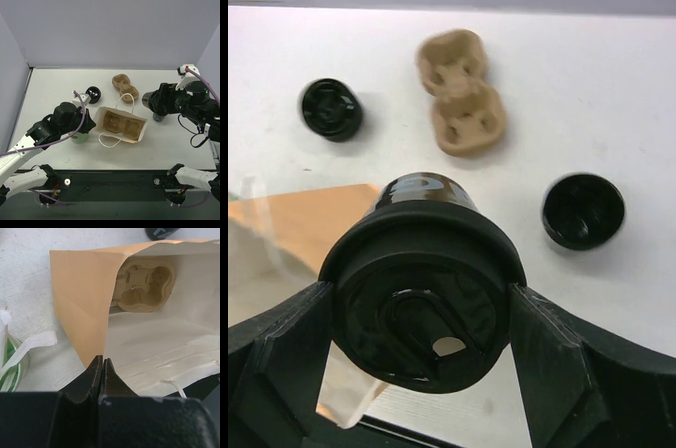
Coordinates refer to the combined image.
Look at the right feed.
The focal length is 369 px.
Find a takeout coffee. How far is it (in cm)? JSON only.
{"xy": [425, 327], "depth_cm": 14.6}
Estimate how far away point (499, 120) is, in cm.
53.3
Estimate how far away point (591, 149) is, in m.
0.556
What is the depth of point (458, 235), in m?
0.137
